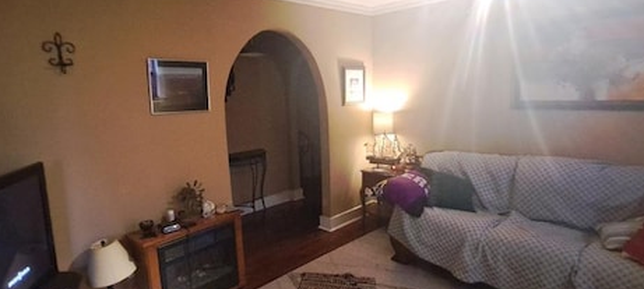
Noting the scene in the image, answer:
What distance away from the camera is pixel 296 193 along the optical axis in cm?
490

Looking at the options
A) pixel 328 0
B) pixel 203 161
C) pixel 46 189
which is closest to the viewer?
pixel 46 189

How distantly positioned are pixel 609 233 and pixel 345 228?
2.16 metres

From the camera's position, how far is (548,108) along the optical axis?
3047 mm

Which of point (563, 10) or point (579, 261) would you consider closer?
point (579, 261)

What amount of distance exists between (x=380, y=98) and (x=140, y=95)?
8.44 feet

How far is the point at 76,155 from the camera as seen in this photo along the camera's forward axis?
6.68 feet

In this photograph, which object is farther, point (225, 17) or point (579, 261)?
point (225, 17)

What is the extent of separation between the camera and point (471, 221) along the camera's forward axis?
2.63 metres

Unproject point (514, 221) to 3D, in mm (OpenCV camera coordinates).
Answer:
(1346, 544, 2663)

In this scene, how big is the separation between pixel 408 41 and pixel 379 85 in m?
0.56

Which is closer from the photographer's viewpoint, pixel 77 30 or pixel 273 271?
pixel 77 30

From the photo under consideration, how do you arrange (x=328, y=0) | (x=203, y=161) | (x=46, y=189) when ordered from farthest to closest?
(x=328, y=0)
(x=203, y=161)
(x=46, y=189)

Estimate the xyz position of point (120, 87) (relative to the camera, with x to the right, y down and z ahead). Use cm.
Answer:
(-126, -36, 220)

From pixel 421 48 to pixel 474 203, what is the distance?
160 cm

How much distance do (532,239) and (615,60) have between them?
144 centimetres

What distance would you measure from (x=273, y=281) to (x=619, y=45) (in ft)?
9.78

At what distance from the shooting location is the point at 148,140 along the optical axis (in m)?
2.36

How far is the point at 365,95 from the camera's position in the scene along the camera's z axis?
4.04 metres

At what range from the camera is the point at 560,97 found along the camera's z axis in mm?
2968

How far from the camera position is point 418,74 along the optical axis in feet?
12.4

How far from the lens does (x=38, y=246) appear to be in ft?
5.61

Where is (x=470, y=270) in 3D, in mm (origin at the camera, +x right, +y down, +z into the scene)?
(987, 848, 2516)
